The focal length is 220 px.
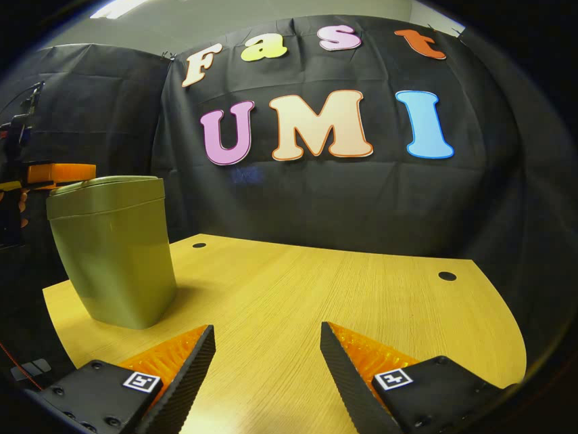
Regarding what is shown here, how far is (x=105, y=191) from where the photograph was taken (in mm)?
224

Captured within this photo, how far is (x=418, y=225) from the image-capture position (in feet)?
2.015

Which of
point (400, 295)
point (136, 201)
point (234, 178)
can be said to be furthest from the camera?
point (234, 178)

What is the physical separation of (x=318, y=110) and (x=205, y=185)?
1.935 ft

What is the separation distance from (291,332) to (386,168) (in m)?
0.578

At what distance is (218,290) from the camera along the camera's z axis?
45.1 cm

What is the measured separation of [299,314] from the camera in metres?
0.364

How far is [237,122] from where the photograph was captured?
0.810 meters

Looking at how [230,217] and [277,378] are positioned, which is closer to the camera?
[277,378]

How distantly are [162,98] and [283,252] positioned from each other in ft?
3.876

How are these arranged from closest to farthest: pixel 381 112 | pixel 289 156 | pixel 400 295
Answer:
1. pixel 400 295
2. pixel 381 112
3. pixel 289 156

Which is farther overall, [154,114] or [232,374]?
[154,114]

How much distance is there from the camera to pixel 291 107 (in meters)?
0.715

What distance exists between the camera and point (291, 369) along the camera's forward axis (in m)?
0.227

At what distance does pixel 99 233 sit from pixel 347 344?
332 mm

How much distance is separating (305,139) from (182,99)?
74.6 centimetres

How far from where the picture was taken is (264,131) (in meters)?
0.771

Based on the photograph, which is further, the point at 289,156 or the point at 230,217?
the point at 230,217

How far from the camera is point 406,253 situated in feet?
2.103

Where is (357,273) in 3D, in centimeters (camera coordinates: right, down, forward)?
(17.7, 15.5, 53.0)

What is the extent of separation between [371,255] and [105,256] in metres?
0.678

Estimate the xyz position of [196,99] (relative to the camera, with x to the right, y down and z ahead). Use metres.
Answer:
(-0.419, -0.674, 0.879)

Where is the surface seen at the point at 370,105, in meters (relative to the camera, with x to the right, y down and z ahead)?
(0.276, -0.425, 0.611)
